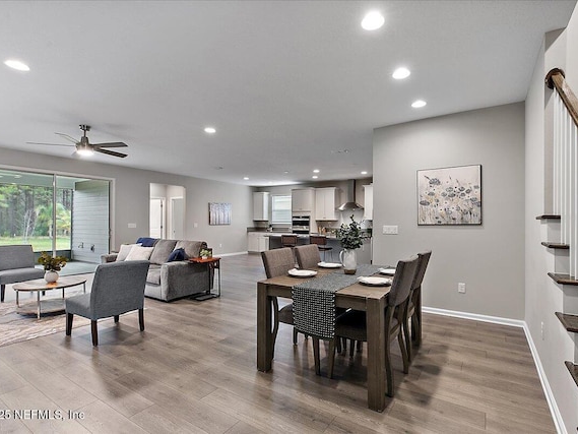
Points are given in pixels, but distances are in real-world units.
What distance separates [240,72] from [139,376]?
9.09 ft

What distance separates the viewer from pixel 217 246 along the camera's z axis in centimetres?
1049

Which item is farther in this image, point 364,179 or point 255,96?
point 364,179

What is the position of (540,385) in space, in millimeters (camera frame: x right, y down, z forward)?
(1920, 1283, 2221)

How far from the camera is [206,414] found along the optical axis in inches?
77.1

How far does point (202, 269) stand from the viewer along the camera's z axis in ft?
16.9

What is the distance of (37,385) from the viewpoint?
7.59ft

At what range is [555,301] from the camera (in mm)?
1841

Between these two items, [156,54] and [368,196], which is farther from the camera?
[368,196]

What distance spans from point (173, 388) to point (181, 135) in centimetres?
387

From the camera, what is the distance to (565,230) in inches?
70.6

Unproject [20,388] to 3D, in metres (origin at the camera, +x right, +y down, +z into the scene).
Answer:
(-1.98, 1.27, 2.27)

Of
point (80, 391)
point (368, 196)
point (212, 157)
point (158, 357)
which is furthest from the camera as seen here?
point (368, 196)

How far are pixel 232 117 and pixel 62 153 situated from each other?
4.47 m

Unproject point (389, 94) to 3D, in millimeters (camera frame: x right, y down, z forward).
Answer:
(1104, -1346, 3241)

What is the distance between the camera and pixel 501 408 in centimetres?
197

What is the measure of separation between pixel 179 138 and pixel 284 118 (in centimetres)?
209

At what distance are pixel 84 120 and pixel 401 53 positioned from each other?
13.5 feet

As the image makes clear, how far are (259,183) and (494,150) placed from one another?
827 cm

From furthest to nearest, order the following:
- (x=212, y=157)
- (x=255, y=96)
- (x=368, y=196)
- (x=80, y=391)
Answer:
1. (x=368, y=196)
2. (x=212, y=157)
3. (x=255, y=96)
4. (x=80, y=391)

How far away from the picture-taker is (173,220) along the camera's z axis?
9.95 meters

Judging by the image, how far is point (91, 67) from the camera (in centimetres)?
275

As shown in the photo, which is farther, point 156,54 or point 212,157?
point 212,157
